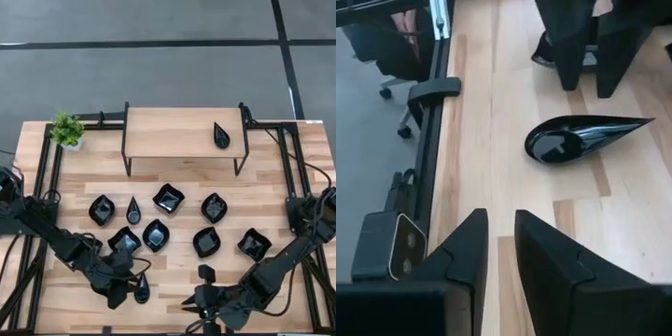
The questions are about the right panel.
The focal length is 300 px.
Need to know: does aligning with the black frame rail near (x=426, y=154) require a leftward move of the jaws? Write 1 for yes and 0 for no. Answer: 1
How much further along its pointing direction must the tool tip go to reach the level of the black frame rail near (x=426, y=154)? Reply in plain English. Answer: Counting only the direction the gripper points, the black frame rail near (x=426, y=154) is ahead of the jaw tips by 0.194 meters.
